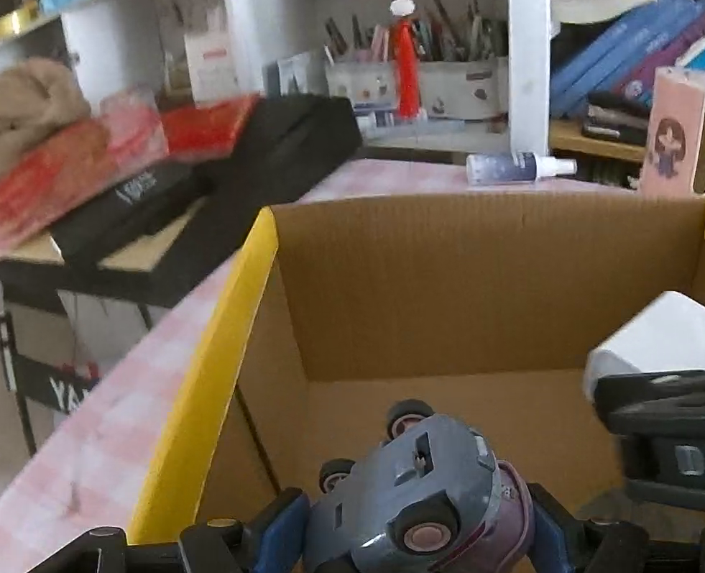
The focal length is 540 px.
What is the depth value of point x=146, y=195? About 50.1 cm
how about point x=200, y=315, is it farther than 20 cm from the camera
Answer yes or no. Yes
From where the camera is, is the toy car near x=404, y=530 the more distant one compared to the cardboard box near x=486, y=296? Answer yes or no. No
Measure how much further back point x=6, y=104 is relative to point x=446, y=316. About 51.8 cm
